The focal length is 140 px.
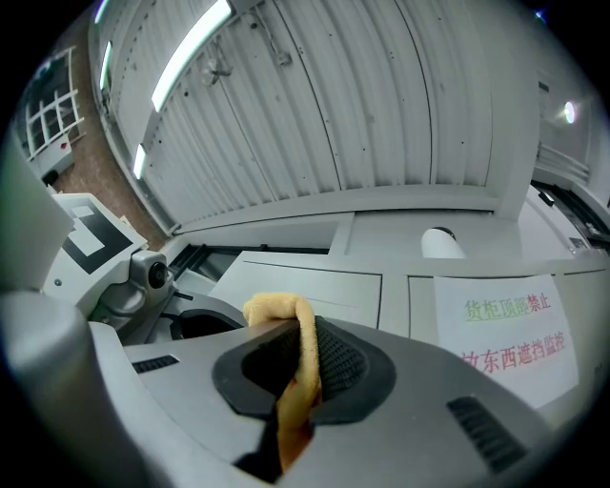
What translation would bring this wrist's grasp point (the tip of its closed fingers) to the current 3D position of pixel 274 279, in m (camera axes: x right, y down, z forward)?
(-0.044, 0.002, 0.116)

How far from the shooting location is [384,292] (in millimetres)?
150

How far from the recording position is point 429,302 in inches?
4.72

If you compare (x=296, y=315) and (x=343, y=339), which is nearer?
(x=343, y=339)

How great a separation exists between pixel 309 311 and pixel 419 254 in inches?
31.44

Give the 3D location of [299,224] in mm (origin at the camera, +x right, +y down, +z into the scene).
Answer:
(-67, -180, 1260)

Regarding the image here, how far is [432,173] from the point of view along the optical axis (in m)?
0.81

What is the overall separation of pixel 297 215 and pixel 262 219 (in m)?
0.45

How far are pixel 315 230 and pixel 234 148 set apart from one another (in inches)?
46.58

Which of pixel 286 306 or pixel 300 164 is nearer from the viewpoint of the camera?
pixel 286 306

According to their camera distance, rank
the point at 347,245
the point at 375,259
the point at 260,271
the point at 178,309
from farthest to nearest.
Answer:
the point at 347,245 > the point at 260,271 > the point at 375,259 > the point at 178,309

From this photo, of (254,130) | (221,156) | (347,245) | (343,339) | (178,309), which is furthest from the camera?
(221,156)

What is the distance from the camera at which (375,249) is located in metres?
0.79

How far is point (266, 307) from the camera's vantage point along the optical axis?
0.10 metres

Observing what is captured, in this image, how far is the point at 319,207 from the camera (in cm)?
120.7

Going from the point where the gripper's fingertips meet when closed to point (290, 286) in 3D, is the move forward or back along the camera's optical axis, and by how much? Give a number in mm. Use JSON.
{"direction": "forward", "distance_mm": 96}

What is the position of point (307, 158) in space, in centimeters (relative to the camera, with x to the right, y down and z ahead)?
(-0.1, -72.8, 111.7)

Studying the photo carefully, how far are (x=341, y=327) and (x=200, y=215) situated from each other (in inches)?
130.09

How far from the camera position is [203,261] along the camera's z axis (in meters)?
2.39

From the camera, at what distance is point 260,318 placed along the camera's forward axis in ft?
0.33

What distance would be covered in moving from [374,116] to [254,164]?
1137mm

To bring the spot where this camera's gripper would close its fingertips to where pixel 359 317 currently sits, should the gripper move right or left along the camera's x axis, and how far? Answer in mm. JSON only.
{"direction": "right", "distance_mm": 63}

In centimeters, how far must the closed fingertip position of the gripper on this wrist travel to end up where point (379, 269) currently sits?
12.2

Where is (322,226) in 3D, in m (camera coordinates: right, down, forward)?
(0.125, -0.153, 1.179)

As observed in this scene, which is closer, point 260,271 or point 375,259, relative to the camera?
point 375,259

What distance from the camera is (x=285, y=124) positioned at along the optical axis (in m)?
0.95

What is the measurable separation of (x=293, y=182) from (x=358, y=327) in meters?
1.42
